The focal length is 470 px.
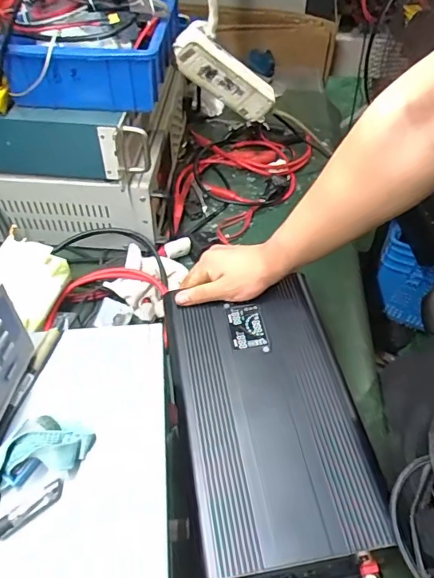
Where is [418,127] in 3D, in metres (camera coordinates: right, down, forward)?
(0.156, -0.125, 0.362)

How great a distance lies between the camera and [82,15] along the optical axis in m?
0.610

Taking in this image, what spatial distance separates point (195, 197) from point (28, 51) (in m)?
0.390

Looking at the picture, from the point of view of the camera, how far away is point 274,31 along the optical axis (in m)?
1.321

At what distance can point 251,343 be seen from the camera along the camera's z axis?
1.769 ft

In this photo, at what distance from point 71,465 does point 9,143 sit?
1.674ft

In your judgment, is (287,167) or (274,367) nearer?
(274,367)

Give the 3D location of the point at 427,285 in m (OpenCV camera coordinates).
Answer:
(0.629, -0.010, 1.416)

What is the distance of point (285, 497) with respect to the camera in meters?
0.431

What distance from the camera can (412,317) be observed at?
1.540 m

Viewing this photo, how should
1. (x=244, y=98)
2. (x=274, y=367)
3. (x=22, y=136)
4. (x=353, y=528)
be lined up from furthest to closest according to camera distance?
(x=244, y=98) > (x=22, y=136) > (x=274, y=367) > (x=353, y=528)

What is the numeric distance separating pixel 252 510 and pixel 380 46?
1.201 m

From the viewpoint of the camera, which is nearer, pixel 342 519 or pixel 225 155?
pixel 342 519

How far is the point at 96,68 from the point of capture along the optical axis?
577mm

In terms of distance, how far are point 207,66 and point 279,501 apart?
23.01 inches

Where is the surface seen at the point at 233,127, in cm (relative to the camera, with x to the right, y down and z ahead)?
(3.5, -34.9, 100.6)

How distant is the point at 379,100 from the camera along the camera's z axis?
39.3 cm

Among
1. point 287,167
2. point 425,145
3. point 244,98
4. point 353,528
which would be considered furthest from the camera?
point 287,167

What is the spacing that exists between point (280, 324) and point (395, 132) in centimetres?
25.5

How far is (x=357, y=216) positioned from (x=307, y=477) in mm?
249

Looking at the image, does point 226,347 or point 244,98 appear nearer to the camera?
point 226,347

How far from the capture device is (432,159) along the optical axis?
1.236 ft

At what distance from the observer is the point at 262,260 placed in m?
0.549
